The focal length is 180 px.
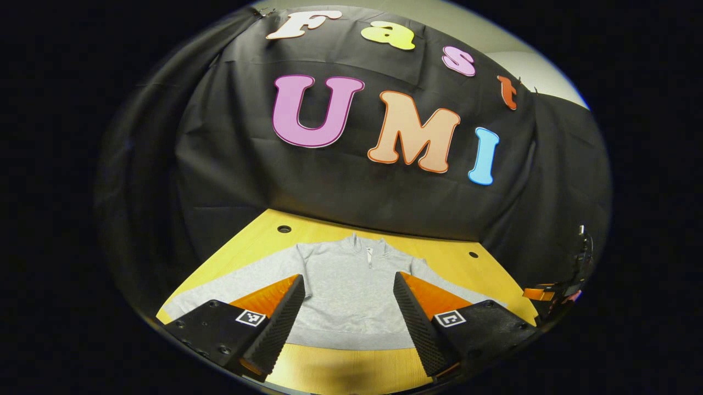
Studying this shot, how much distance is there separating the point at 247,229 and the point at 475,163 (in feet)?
3.099

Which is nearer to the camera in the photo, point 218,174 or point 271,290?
point 271,290

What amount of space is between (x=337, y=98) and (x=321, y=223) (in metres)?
0.540

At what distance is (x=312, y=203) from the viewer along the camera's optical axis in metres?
0.682

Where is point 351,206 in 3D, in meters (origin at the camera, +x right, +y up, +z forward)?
(-0.003, -0.020, 0.680)

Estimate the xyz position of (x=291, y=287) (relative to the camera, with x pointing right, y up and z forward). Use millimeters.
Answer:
(-46, -73, 112)

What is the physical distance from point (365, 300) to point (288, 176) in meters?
0.541

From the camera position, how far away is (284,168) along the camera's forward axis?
616 mm

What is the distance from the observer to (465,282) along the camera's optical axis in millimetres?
453

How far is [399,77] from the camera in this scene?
460 mm

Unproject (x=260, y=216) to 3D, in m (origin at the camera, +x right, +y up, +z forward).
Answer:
(-0.371, -0.067, 0.646)

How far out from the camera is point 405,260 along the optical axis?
534mm

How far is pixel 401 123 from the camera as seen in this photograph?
535mm

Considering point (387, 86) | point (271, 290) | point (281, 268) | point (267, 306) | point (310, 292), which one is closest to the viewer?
point (267, 306)

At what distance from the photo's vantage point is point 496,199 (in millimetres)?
650

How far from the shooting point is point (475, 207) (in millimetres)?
668

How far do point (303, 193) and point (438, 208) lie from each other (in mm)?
550

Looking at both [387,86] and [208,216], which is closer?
[387,86]

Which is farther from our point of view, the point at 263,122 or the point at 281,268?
the point at 263,122

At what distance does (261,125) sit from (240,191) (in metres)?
0.316

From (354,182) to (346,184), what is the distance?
0.032 meters

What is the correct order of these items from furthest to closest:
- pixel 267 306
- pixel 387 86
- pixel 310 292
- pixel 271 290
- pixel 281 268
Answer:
pixel 387 86
pixel 281 268
pixel 310 292
pixel 271 290
pixel 267 306

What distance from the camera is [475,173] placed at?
1.995 feet
